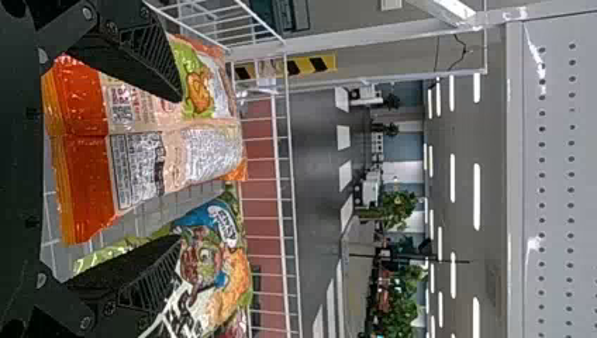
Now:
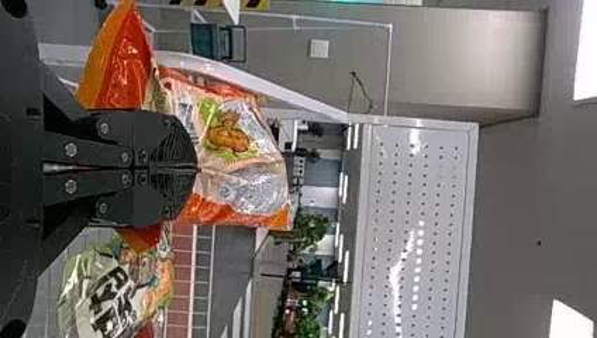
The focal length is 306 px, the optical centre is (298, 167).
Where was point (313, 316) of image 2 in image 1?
[407, 295]
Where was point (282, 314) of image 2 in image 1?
[375, 293]
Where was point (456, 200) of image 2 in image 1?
out of view
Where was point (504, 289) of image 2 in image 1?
out of view
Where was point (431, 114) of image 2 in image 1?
hidden
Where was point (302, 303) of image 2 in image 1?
[394, 282]
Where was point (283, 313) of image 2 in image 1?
[376, 292]
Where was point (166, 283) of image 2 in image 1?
[241, 280]
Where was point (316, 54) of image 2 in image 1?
[387, 6]
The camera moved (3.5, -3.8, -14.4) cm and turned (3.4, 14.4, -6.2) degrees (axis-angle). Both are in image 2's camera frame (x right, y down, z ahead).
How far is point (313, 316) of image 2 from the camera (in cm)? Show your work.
Same point in image 1: (407, 295)
Lens distortion: small
Without the rotation = (407, 295) rotated by (-3.4, -14.4, 6.2) degrees = (313, 317)
Parallax in y = 317 - 316 = 1 px, too small to triangulate
Depth by eye ≈ 680.3 cm
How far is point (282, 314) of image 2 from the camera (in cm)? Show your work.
Same point in image 1: (375, 293)
Lens distortion: small
Without the rotation = (375, 293) rotated by (-3.4, -14.4, 6.2) degrees = (283, 315)
Parallax in x = 283 - 282 = 1 px, too small to triangulate
Depth by eye ≈ 693.9 cm
